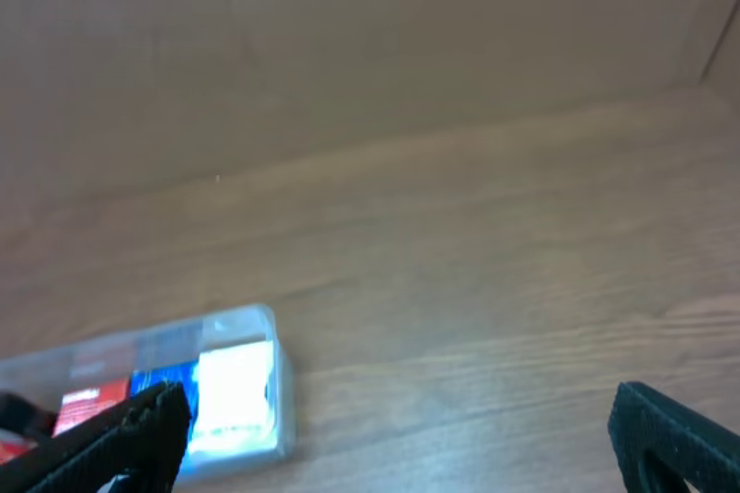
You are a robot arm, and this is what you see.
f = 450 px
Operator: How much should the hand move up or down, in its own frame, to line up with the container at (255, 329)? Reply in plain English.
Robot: The up/down offset of the container at (255, 329) from the tool axis, in the gripper's own frame, is 20.2 centimetres down.
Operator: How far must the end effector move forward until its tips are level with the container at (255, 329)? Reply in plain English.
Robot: Along the gripper's pointing direction, the container at (255, 329) lies ahead of the fingertips by 31.2 centimetres.
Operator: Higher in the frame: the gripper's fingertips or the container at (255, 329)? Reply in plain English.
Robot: In the frame, the container at (255, 329) appears higher than the gripper's fingertips.
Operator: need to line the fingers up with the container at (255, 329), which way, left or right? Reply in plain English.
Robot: The side of the gripper that the container at (255, 329) is on is the left.
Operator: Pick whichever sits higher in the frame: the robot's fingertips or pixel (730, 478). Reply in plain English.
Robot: In the frame, the robot's fingertips appear higher than pixel (730, 478).
